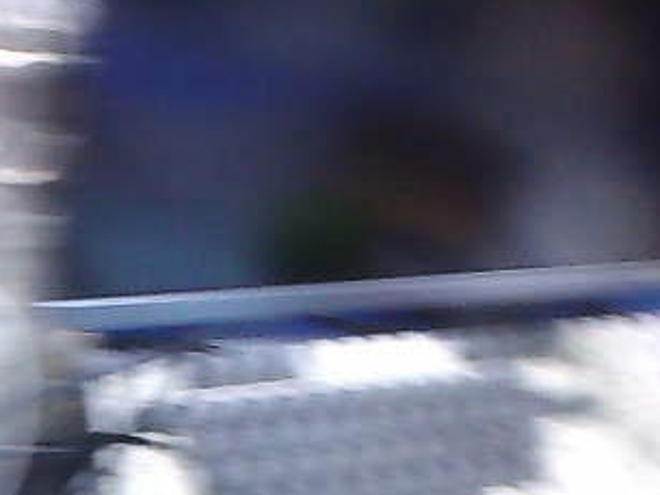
> So how much further back is the spot at (327, 351) than the spot at (537, 152), then?
[a] 10.1 cm
[b] 18.2 cm
b
> Looking at this photo, what's the depth of the spot at (228, 485)?
[a] 50.5 cm
[b] 23.0 cm
a
> The spot at (165, 59) is how far from the camera?
[a] 20.1 cm
[b] 50.8 cm
[c] 32.0 cm
[d] 80.9 cm
c
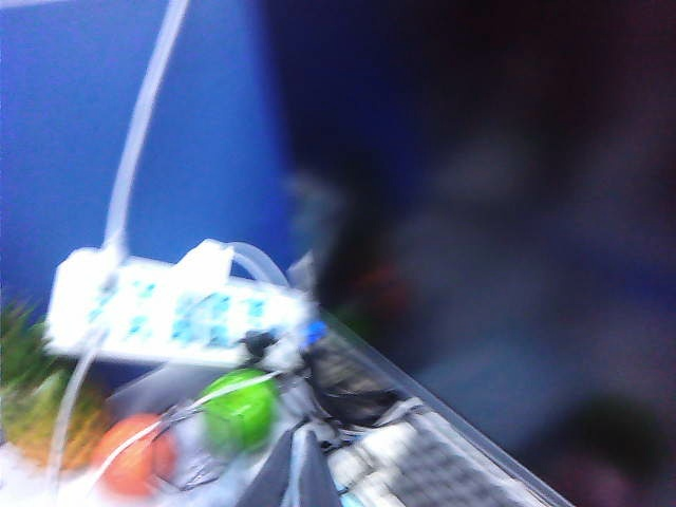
> So how much further back is the spot at (201, 200) than the spot at (439, 52), then?
[a] 64.5 cm
[b] 37.5 cm
b
> Looking at this photo, what's the depth of the spot at (449, 241)?
[a] 16.9 cm
[b] 24.5 cm
b
> The spot at (472, 325) is how far from the camera?
[a] 12.7 cm
[b] 25.9 cm
b
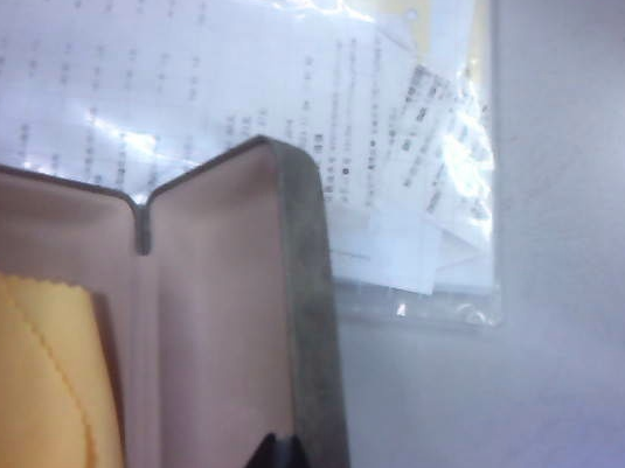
> Looking at this photo, what's the depth of the spot at (423, 267)?
[a] 17.4 cm
[b] 11.0 cm
a
> The spot at (529, 182) is how far from the camera?
[a] 5.3 cm
[b] 18.6 cm
[c] 12.2 cm
[d] 8.0 cm
b
